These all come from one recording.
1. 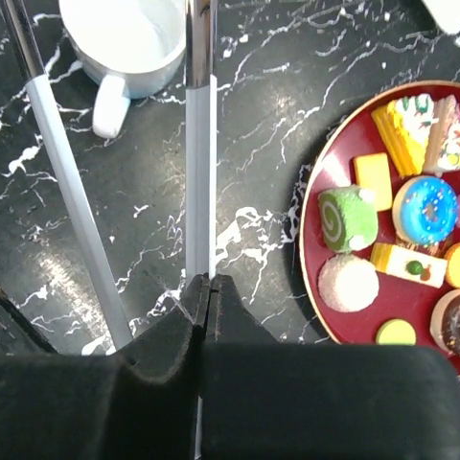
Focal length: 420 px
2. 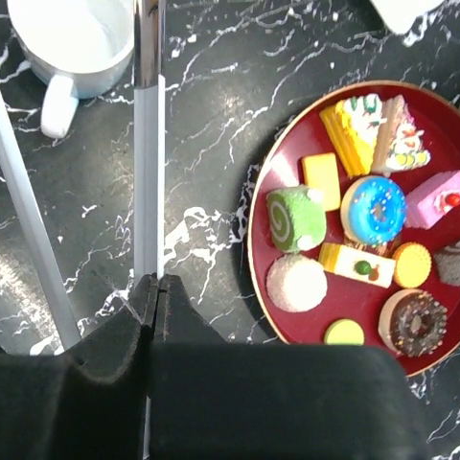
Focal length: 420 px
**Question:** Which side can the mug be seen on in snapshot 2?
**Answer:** Left.

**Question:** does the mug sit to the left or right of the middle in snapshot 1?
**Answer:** Left.

